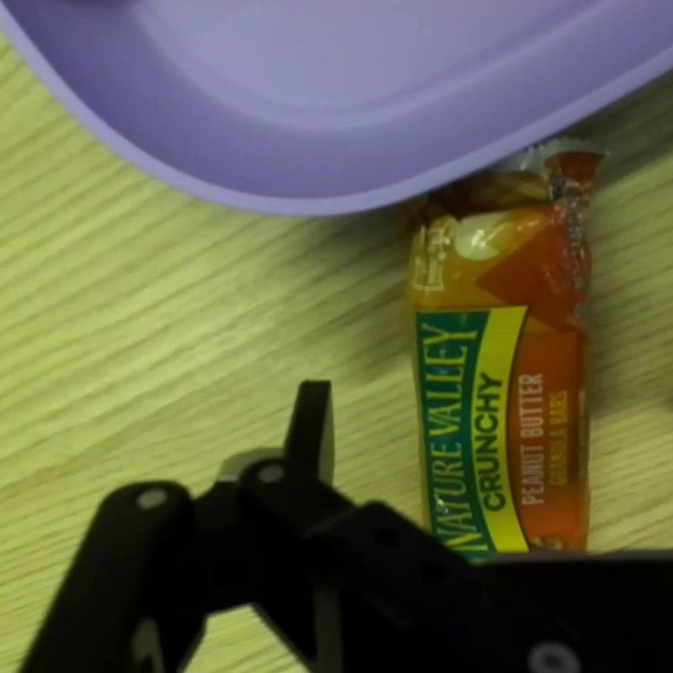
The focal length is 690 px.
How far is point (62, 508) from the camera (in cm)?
21.2
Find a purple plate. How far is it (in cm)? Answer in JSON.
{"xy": [331, 173], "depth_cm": 15.0}
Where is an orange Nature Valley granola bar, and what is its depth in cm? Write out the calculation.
Pixel: (504, 374)
Edge pixels: (414, 347), (586, 353)
Span in the image = √((586 − 414)² + (353 − 347)²) = 172 px
Physical span ≈ 3.9 cm
Distance = focal length × physical span ÷ span in the image = 690 × 3.9 ÷ 172 = 15.6 cm
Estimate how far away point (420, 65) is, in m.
0.155
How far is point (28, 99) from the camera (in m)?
0.171
